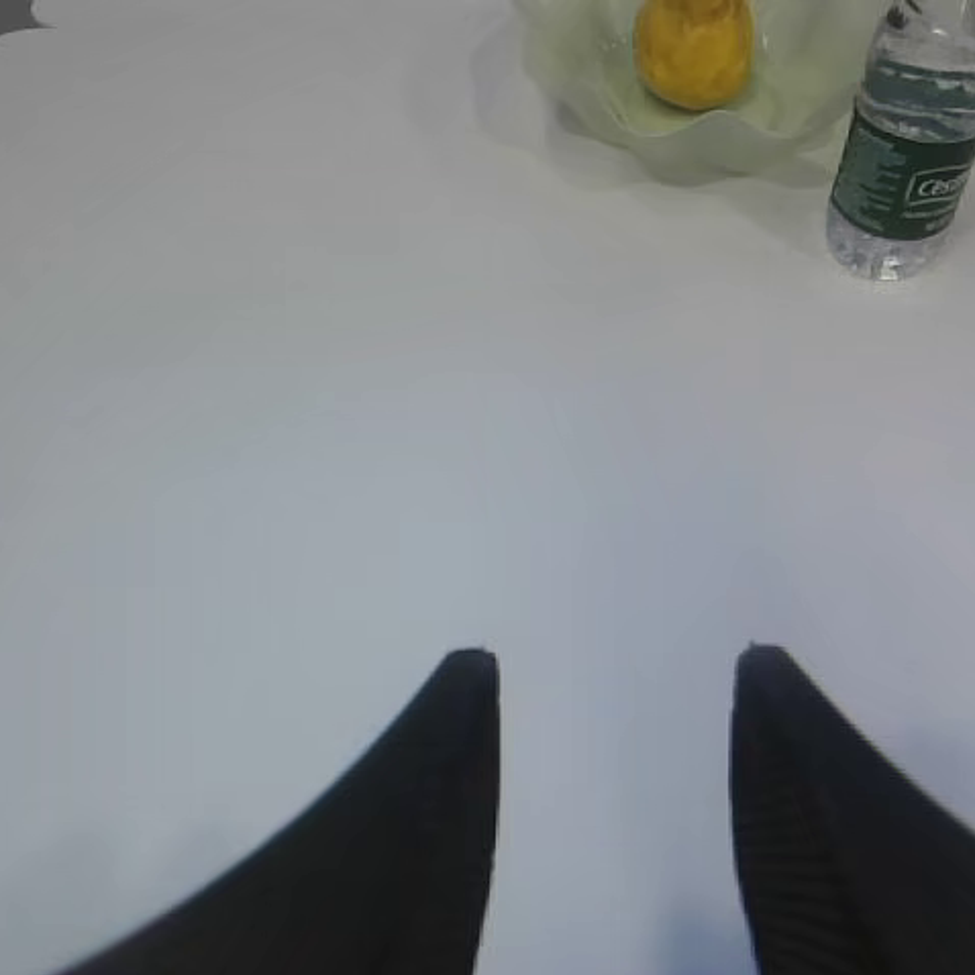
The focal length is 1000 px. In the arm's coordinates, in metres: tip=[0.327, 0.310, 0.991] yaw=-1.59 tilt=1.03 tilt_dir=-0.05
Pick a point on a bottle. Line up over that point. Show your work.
Bottle: at (943, 52)
Going straight down, the gripper lands: below the picture
Offset right in the picture ≈ 0.141 m
Offset up in the picture ≈ 0.334 m
Picture right, in the arm's axes = (cos(yaw), sin(yaw)) = (cos(-1.59), sin(-1.59)) = (-0.019, -1.000)
Picture up, in the arm's axes = (-sin(yaw), cos(yaw)) = (1.000, -0.019)
Move = offset right * picture right + offset up * picture up = 0.141 * (-0.019, -1.000) + 0.334 * (1.000, -0.019) = (0.331, -0.147) m
New position = tip + move = (0.327, 0.310) + (0.331, -0.147) = (0.658, 0.163) m
Length of the move = sqrt(0.331^2 + (-0.147)^2) = 0.362 m
Lined up before moving (within 0.02 m)? 0.362 >= 0.02, so no
